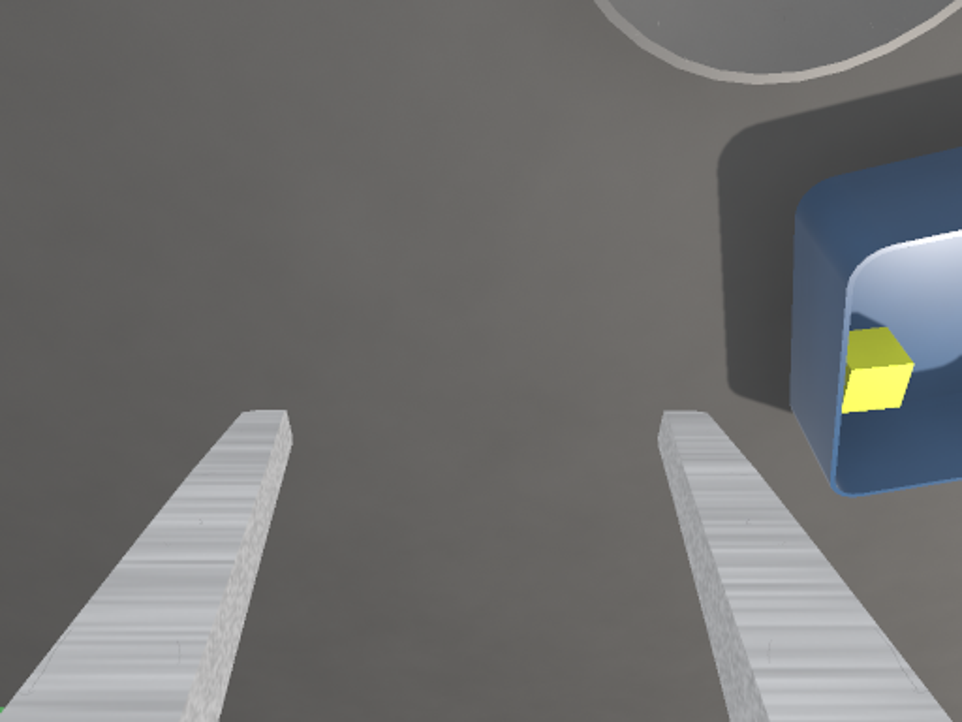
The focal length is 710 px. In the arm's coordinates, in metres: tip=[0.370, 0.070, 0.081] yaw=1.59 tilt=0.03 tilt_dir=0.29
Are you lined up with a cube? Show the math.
Cube: pixel (874, 371)
Where the gripper would land: (473, 131)
Gap right in the image ~ 0.162 m
Gap up in the image ~ -0.087 m
Image right, in the arm's axes = (cos(yaw), sin(yaw)) = (cos(1.59), sin(1.59)) = (-0.019, 1.000)
Image up, in the arm's axes = (-sin(yaw), cos(yaw)) = (-1.000, -0.019)
Move = gap right * image right + gap up * image up = 0.162 * (-0.019, 1.000) + (-0.087) * (-1.000, -0.019) = (0.084, 0.164) m
Target = tip + move = (0.370, 0.070) + (0.084, 0.164) = (0.454, 0.234) m
Length of the move = sqrt(0.084**2 + 0.164**2) = 0.184 m
Lined up (within 0.02 m)? 0.184 >= 0.02, so no
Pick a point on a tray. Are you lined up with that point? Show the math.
Tray: pixel (893, 301)
Where the gripper would land: (473, 131)
Gap right in the image ~ 0.175 m
Gap up in the image ~ -0.069 m
Image right, in the arm's axes = (cos(yaw), sin(yaw)) = (cos(1.59), sin(1.59)) = (-0.019, 1.000)
Image up, in the arm's axes = (-sin(yaw), cos(yaw)) = (-1.000, -0.019)
Move = gap right * image right + gap up * image up = 0.175 * (-0.019, 1.000) + (-0.069) * (-1.000, -0.019) = (0.066, 0.176) m
Target = tip + move = (0.370, 0.070) + (0.066, 0.176) = (0.436, 0.246) m
Length of the move = sqrt(0.066**2 + 0.176**2) = 0.188 m
Lined up (within 0.02 m)? 0.188 >= 0.02, so no
